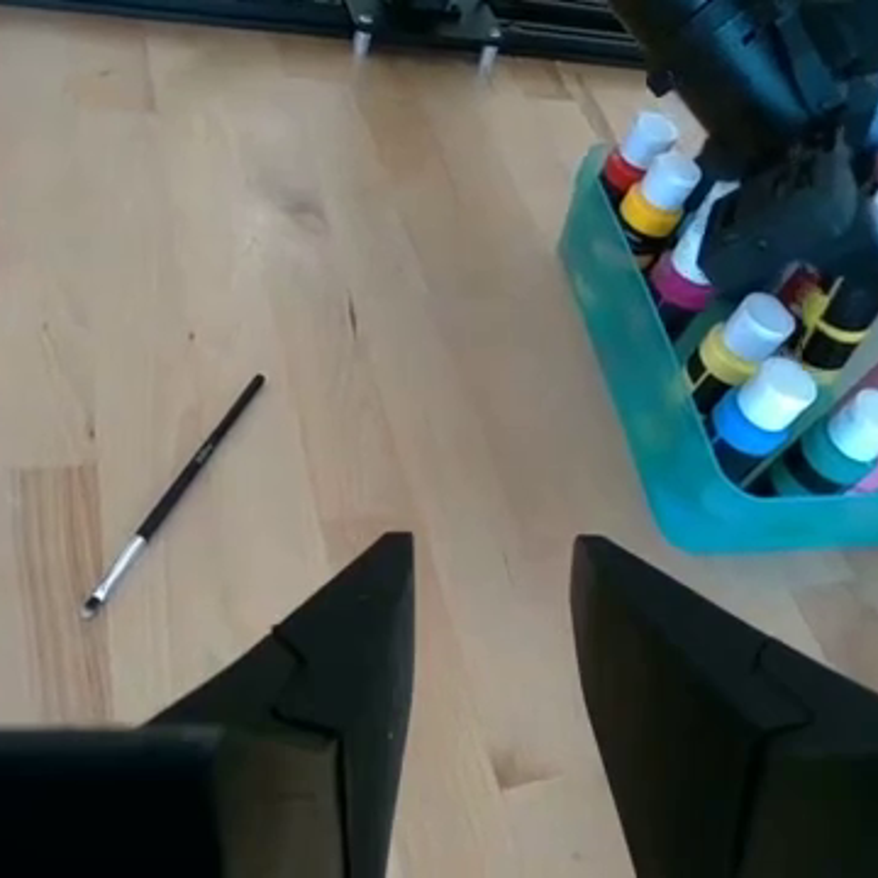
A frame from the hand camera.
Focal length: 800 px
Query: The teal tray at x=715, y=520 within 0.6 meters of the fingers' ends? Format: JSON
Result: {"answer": true}
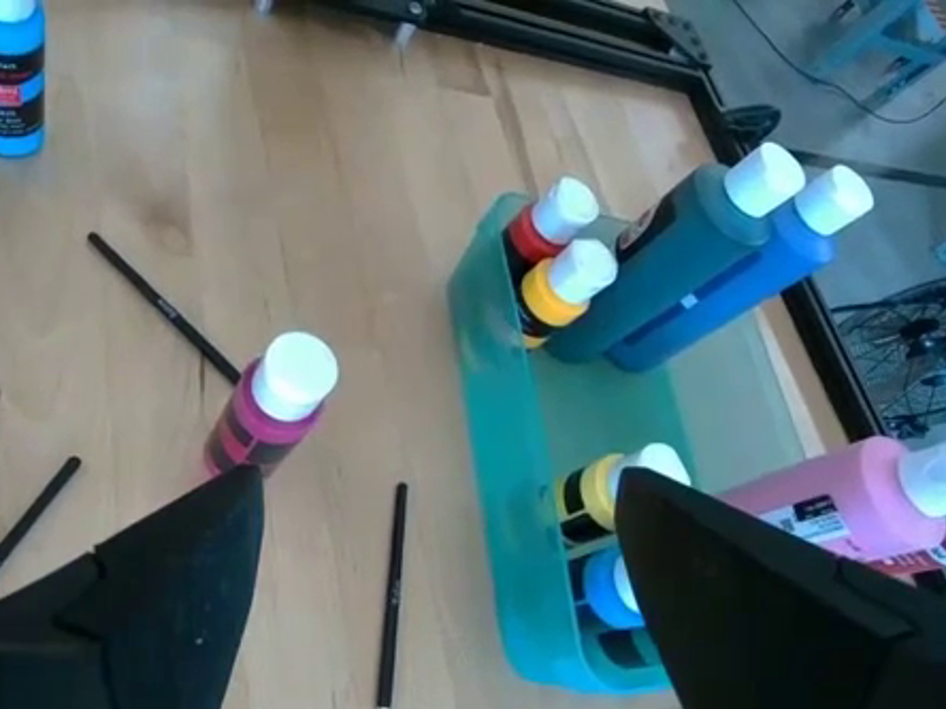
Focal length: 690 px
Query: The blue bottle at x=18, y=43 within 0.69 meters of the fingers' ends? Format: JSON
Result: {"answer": true}
